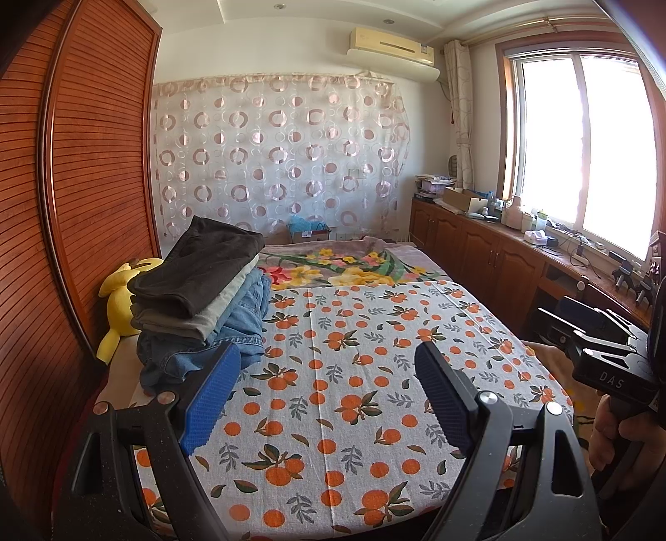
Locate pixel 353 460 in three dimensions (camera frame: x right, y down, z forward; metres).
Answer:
(0.029, 0.198, 0.230)

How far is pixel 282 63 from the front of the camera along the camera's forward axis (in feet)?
5.141

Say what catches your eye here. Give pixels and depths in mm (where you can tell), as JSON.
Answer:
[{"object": "wooden slatted wardrobe", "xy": [74, 187]}, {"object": "orange-print sheet", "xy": [354, 375], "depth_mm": 350}, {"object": "floral blanket", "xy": [342, 266], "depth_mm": 1310}, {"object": "yellow plush toy", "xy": [121, 299], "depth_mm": 583}]

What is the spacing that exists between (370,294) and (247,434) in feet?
1.262

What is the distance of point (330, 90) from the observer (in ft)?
5.705

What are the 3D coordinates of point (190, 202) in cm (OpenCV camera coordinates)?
(-115.5, -66.3, 190.0)

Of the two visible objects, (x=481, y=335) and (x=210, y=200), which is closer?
(x=481, y=335)

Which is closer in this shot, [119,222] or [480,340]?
[480,340]

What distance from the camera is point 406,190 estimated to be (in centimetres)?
227.8

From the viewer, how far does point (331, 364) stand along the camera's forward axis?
36.7 cm

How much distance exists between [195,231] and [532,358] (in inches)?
25.43

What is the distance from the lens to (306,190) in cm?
210.8

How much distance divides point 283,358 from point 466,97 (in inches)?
99.04

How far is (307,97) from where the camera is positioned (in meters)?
1.736

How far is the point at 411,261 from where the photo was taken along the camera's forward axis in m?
1.446

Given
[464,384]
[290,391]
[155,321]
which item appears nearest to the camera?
[464,384]

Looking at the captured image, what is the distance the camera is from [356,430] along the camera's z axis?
26.7 cm

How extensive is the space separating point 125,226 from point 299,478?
1.111 m
